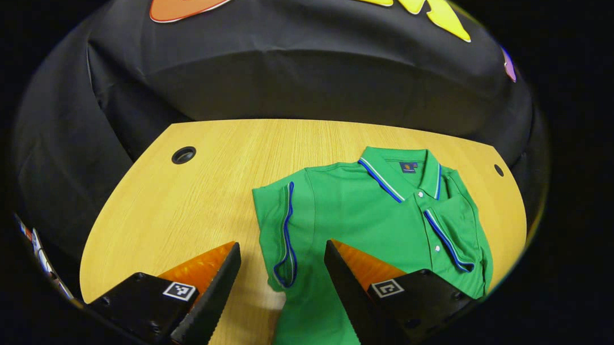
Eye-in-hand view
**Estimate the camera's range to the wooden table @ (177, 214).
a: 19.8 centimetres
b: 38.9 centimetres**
a

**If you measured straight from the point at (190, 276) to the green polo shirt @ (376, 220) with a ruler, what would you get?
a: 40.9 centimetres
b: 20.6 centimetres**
b

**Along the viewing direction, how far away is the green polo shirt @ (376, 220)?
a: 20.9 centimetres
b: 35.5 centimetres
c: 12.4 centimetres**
a

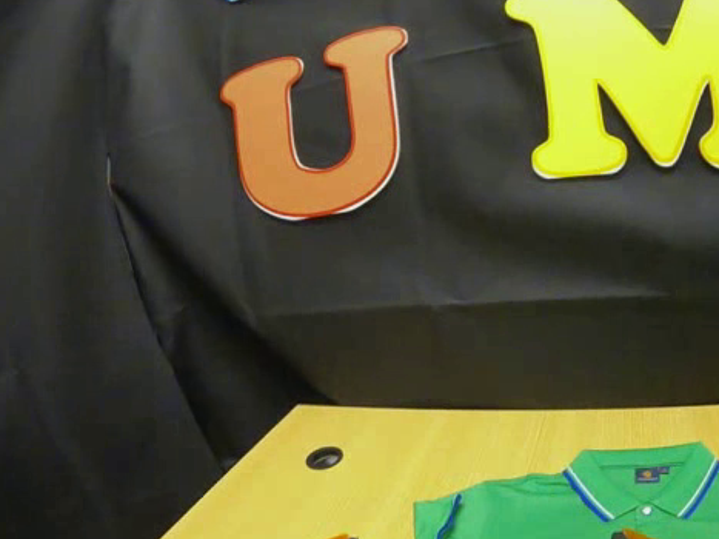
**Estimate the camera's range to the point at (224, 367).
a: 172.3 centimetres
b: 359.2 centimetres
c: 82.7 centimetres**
c

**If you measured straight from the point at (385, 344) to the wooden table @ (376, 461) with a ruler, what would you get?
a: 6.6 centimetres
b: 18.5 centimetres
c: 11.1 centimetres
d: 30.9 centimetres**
b

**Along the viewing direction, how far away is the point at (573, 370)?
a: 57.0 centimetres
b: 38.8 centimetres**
a

